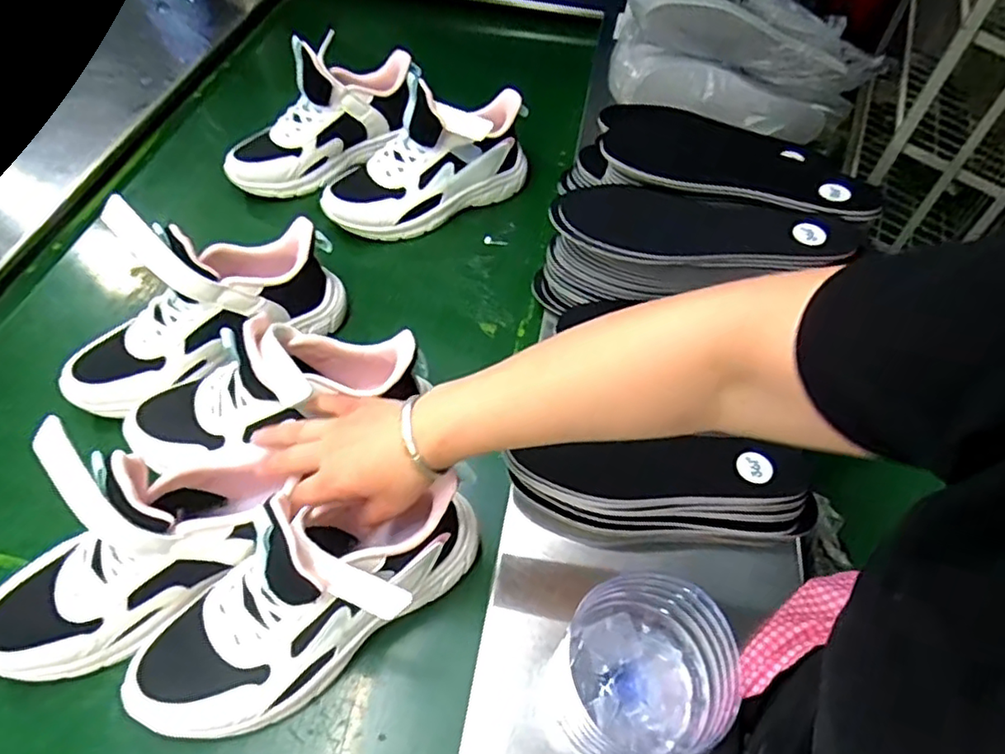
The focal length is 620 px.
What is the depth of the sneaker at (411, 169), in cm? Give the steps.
Edges: (322, 190), (522, 188)
Actual span across the line of sight ≈ 23.2 cm
Span in pixels = √((522 − 322)² + (190 − 188)²) = 200 px
Distance from the camera = focal length × actual span ÷ span in pixels = 620 × 23.2 ÷ 200 = 71.9 cm
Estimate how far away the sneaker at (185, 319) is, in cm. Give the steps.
Edges: (62, 396), (312, 224)
Actual span across the line of sight ≈ 27.3 cm
Span in pixels = √((312 − 62)² + (396 − 224)²) = 303 px
Distance from the camera = focal length × actual span ÷ span in pixels = 620 × 27.3 ÷ 303 = 55.9 cm
